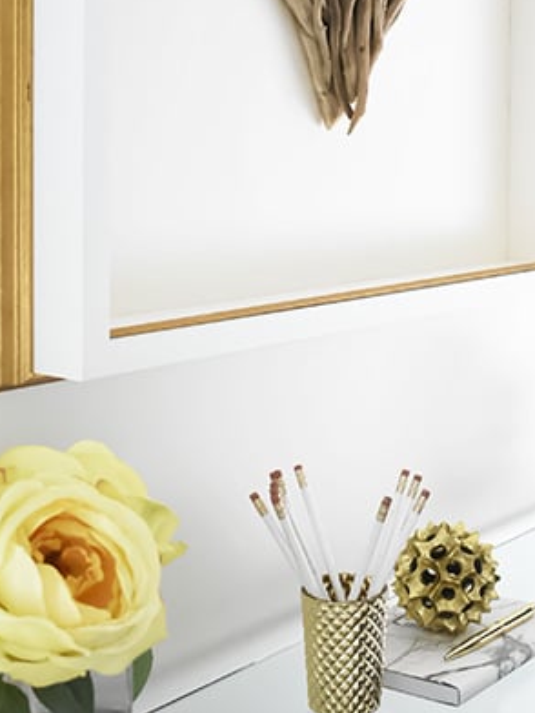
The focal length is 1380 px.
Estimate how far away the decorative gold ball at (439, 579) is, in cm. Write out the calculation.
Endpoints: (443, 520), (443, 635)
Actual span ≈ 10.4 cm
Apparent span = 635 − 520 = 115 px
Depth = focal length × actual span / apparent span = 1380 × 10.4 / 115 = 124.8 cm
